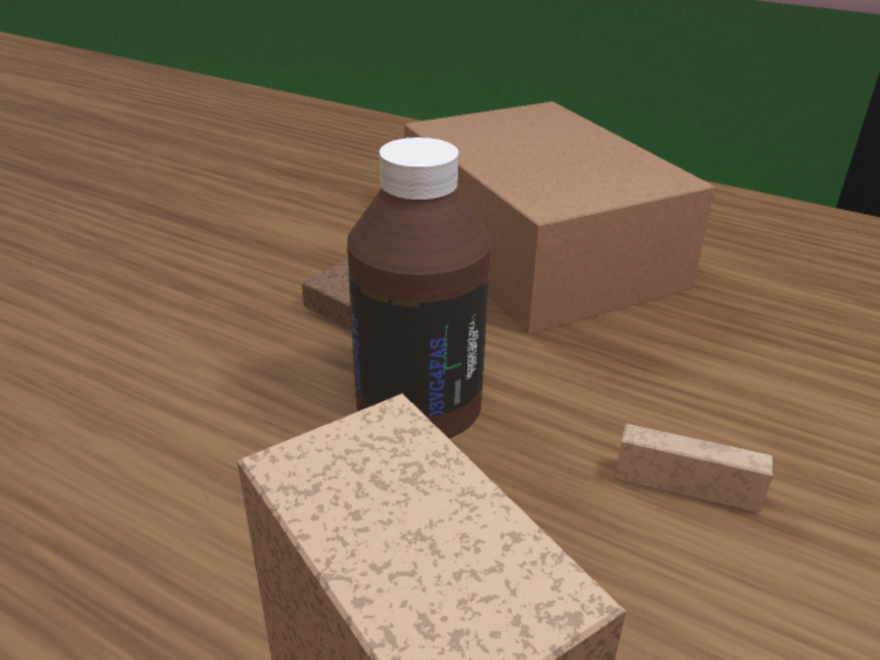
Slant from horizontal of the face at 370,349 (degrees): 90
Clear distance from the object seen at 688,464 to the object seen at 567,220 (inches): 4
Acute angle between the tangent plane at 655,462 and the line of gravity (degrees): 0
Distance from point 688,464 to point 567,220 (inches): 5
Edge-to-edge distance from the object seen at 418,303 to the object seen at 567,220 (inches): 2
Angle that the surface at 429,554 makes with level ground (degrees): 0
